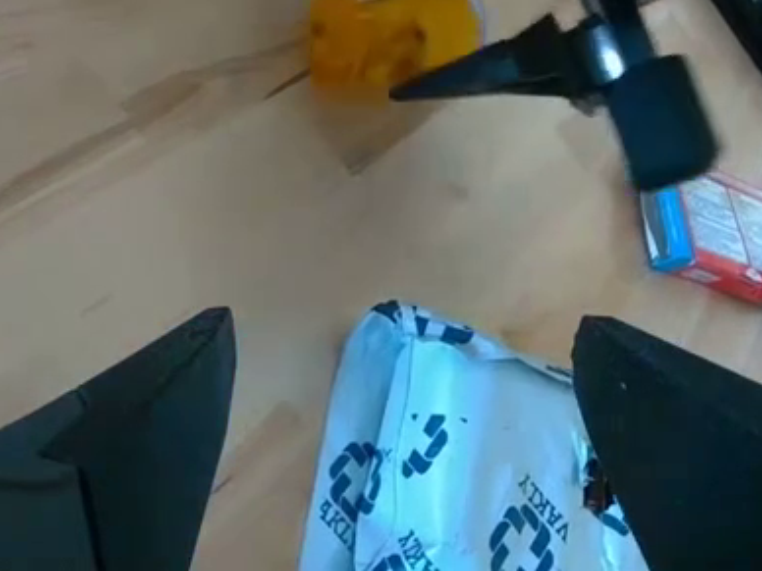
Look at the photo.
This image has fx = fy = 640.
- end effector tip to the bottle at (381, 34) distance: 163 millimeters
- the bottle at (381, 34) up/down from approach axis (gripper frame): 42 millimeters up
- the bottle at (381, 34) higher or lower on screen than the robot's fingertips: higher
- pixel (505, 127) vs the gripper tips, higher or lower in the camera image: higher
